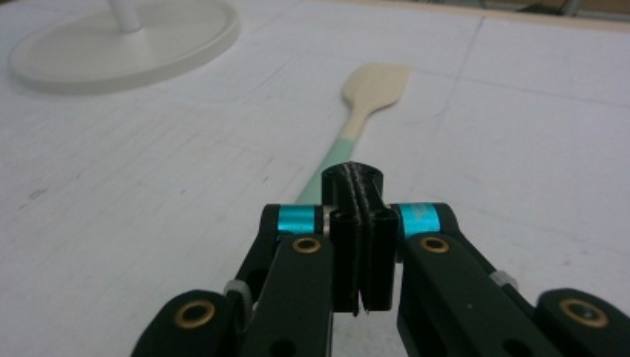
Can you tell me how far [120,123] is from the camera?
228 mm

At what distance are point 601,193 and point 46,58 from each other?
407 millimetres

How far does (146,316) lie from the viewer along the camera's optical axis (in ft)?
0.428

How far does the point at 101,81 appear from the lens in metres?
0.254

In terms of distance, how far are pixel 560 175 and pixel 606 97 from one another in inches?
3.75

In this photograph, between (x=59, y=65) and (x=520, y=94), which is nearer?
(x=520, y=94)

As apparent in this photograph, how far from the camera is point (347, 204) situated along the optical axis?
0.082m

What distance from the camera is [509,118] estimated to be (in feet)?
0.680

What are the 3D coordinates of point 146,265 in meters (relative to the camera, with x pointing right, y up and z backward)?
(-0.075, -0.039, -0.147)

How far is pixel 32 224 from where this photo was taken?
16.8 cm

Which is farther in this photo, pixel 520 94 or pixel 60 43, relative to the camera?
pixel 60 43

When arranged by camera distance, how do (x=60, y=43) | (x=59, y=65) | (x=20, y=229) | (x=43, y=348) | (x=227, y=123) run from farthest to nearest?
(x=60, y=43) > (x=59, y=65) > (x=227, y=123) > (x=20, y=229) > (x=43, y=348)

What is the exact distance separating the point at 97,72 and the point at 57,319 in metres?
0.204

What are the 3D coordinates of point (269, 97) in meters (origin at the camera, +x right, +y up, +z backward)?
(-0.033, 0.059, -0.240)

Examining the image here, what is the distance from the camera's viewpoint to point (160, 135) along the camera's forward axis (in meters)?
0.216

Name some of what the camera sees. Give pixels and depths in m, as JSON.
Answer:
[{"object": "spatula", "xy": [371, 98], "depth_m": 0.230}]

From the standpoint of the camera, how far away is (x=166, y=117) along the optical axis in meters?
0.231

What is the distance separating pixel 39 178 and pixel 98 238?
0.237ft
